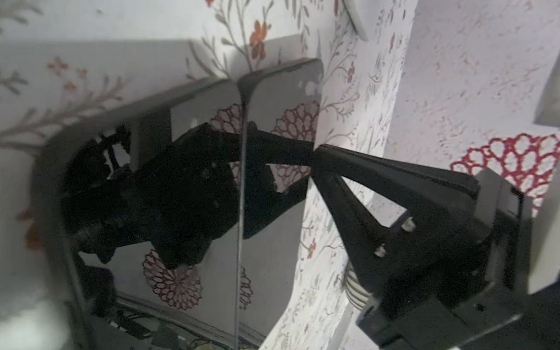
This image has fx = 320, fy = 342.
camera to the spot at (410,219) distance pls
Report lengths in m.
Approximately 0.182 meters.
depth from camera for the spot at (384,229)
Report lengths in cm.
Approximately 20.5 centimeters.
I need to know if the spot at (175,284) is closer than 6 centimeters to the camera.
Nope.
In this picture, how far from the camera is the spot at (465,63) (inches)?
Approximately 19.2 inches.
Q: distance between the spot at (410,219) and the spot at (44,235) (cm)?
Approximately 16.7 centimeters.
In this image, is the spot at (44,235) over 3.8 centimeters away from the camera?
Yep.
